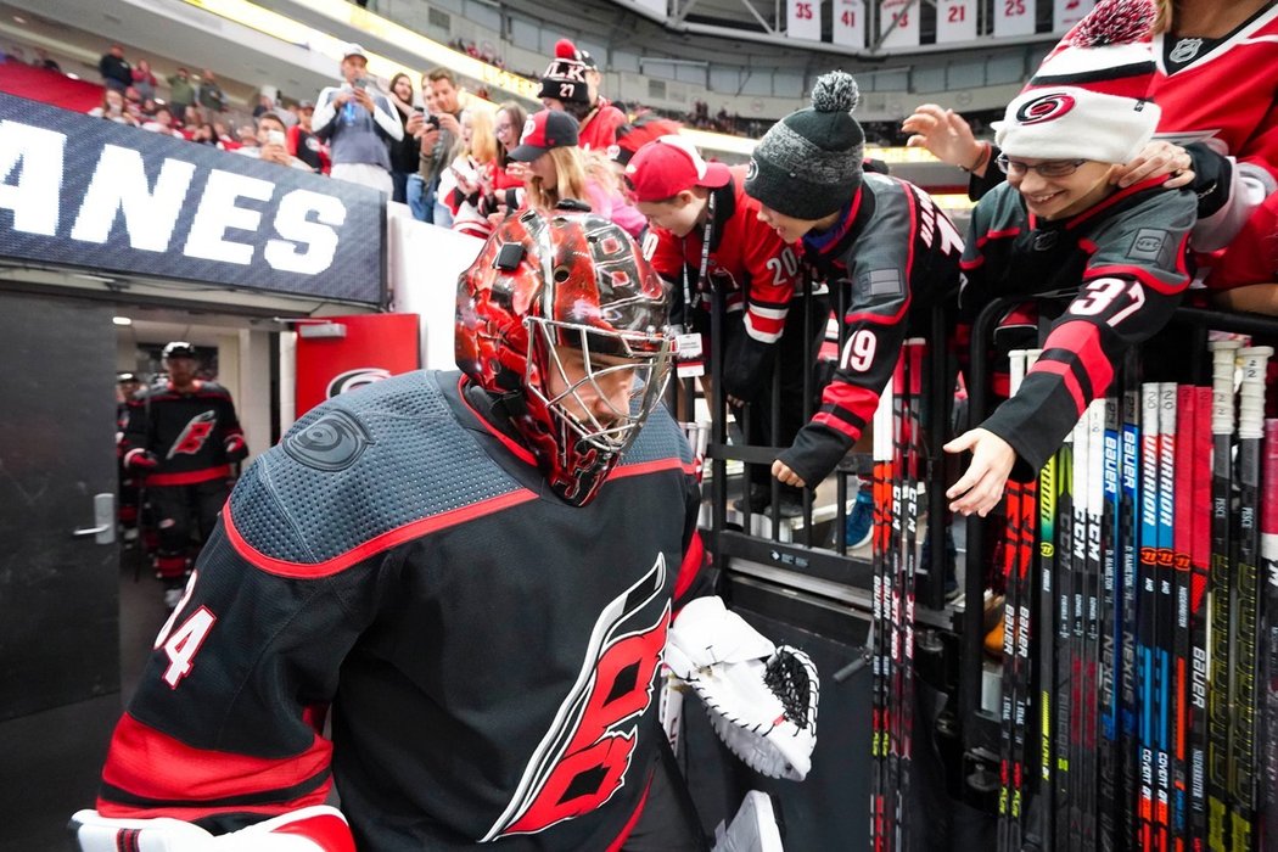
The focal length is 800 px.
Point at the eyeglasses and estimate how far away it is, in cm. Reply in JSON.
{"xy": [1038, 168], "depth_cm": 118.2}
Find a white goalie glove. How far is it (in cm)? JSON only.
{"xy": [747, 688], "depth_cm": 124.1}
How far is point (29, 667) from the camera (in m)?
2.461
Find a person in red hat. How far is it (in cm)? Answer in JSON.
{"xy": [744, 281], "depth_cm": 182.7}
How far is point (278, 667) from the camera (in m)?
0.849
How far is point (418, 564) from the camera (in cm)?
88.4
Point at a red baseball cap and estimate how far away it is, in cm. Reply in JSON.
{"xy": [671, 171], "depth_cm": 164.0}
